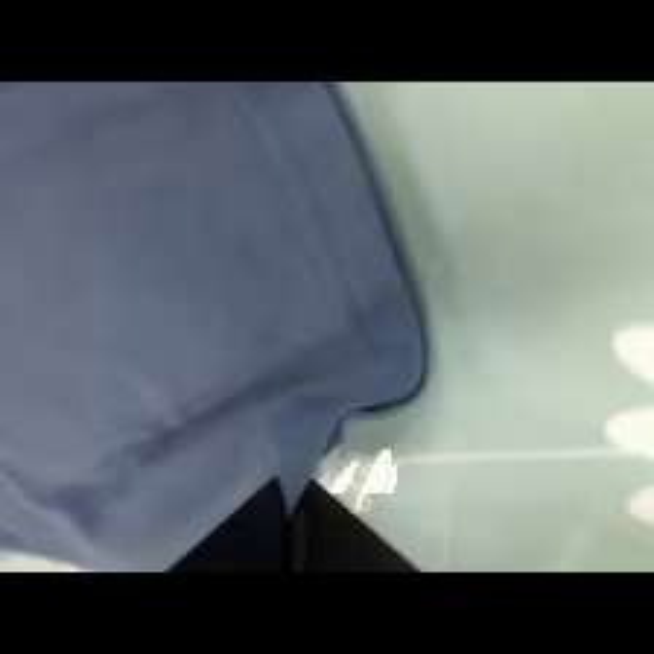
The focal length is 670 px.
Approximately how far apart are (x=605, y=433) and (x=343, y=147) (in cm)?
10.0

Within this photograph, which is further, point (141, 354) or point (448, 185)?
point (141, 354)

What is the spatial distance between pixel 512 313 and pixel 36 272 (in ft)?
0.530

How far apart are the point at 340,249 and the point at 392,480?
8.0 cm

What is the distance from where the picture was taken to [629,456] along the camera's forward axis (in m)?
0.174

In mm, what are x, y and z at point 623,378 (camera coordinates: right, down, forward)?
(83, 4, 164)

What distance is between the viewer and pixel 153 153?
192 mm

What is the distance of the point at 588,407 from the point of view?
173 mm

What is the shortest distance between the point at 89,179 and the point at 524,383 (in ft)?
0.465

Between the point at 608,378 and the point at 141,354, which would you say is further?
the point at 141,354

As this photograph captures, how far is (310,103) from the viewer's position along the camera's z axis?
0.546 ft

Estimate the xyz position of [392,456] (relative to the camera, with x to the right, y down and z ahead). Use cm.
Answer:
(3.5, 3.0, 21.3)

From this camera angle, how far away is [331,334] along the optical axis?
7.79 inches

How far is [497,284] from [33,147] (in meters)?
0.147

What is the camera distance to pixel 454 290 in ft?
0.571

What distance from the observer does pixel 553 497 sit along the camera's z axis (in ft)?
0.630

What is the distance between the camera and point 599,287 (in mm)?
156

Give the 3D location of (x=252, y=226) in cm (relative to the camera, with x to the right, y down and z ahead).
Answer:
(-0.9, -3.9, 19.1)

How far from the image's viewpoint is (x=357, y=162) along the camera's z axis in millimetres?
168
